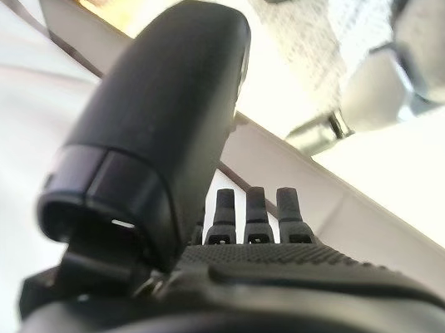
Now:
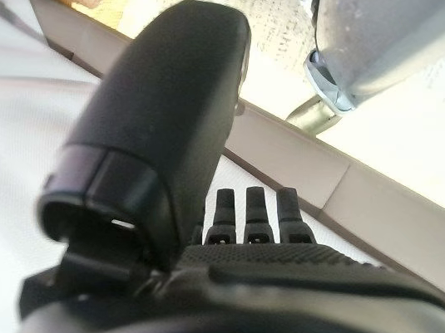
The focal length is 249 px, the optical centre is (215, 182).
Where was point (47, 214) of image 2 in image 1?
on the gripper
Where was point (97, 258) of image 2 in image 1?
on the gripper
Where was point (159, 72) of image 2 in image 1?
on the gripper
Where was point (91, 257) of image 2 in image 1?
on the gripper
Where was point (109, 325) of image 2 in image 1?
on the gripper
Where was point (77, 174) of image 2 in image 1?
on the gripper
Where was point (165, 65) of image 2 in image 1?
on the gripper
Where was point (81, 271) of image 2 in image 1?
on the gripper
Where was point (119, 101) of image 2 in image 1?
on the gripper
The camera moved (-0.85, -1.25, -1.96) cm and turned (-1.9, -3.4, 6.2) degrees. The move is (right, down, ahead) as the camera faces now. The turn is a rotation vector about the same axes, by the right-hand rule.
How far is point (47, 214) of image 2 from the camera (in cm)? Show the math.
Same point in image 1: it moves with the camera, so can't triangulate
Depth ≈ 5.6 cm
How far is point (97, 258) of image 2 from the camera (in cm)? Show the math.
Same point in image 1: it moves with the camera, so can't triangulate
Depth ≈ 5.4 cm
